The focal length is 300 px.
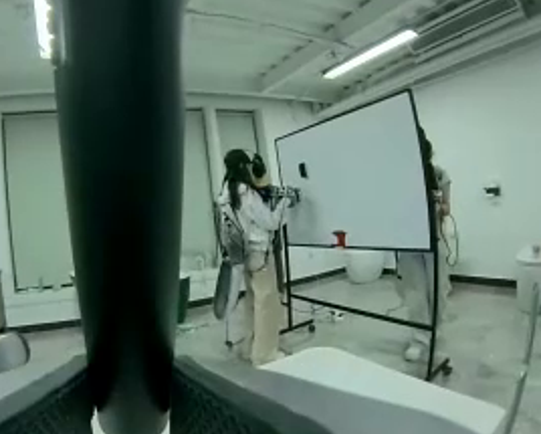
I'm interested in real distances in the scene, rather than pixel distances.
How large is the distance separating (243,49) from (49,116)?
2806 millimetres

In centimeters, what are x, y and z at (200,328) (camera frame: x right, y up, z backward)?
(-75.9, -134.5, -358.8)

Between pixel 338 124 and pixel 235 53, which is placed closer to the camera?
pixel 338 124

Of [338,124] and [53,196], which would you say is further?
[53,196]

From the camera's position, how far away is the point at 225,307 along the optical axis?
271.8cm

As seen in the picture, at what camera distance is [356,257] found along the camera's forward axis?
5370mm

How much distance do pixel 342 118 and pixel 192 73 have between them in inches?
103.14

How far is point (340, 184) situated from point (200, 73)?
2846mm

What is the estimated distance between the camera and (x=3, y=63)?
2455mm

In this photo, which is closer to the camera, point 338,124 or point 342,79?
point 338,124

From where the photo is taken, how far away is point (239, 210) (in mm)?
2460

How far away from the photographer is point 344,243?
2663 mm

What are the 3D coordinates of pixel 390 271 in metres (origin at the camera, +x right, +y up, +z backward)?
(2.073, -0.907, -5.615)

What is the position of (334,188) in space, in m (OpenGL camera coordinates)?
(0.522, 0.225, -2.692)

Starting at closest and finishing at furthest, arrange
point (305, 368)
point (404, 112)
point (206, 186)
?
point (305, 368) → point (404, 112) → point (206, 186)

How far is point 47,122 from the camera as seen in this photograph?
323.3cm

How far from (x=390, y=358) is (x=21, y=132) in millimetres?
4945

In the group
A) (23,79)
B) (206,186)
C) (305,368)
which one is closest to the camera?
(305,368)

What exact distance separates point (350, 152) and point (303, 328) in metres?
2.013

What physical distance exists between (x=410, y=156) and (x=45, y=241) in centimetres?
398.7

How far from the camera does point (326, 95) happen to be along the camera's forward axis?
229.72 inches

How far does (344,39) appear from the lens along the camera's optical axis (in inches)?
145.11

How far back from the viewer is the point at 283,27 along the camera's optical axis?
3.237 meters
